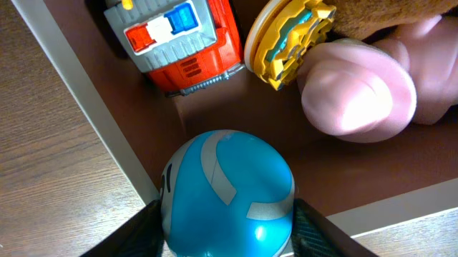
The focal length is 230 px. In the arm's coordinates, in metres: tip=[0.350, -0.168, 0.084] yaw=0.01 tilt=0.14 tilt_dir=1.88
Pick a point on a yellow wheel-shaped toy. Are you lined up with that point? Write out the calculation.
Yellow wheel-shaped toy: at (293, 22)
Going straight down, the gripper lands at: (227, 211)
Error right in the image ≈ 0.030 m
Error up in the image ≈ 0.076 m
Image right, in the arm's axes = (cos(yaw), sin(yaw)) = (cos(0.01), sin(0.01)) = (1.000, 0.010)
Image up, in the arm's axes = (-sin(yaw), cos(yaw)) = (-0.010, 1.000)
Move = error right · image right + error up · image up = 0.030 · (1.000, 0.010) + 0.076 · (-0.010, 1.000) = (0.029, 0.076) m
Goal = tip + move = (0.350, -0.168) + (0.029, 0.076) = (0.379, -0.092) m
Length of the move = √(0.029² + 0.076²) = 0.081 m
Lined up (within 0.02 m)? 0.081 ≥ 0.02, so no
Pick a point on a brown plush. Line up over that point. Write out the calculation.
Brown plush: at (365, 16)
Going straight down, the gripper lands at: (227, 211)
Error right in the image ≈ 0.062 m
Error up in the image ≈ 0.078 m
Image right, in the arm's axes = (cos(yaw), sin(yaw)) = (cos(0.01), sin(0.01)) = (1.000, 0.010)
Image up, in the arm's axes = (-sin(yaw), cos(yaw)) = (-0.010, 1.000)
Move = error right · image right + error up · image up = 0.062 · (1.000, 0.010) + 0.078 · (-0.010, 1.000) = (0.061, 0.079) m
Goal = tip + move = (0.350, -0.168) + (0.061, 0.079) = (0.411, -0.089) m
Length of the move = √(0.061² + 0.079²) = 0.100 m
Lined up already (within 0.02 m)? 0.100 ≥ 0.02, so no
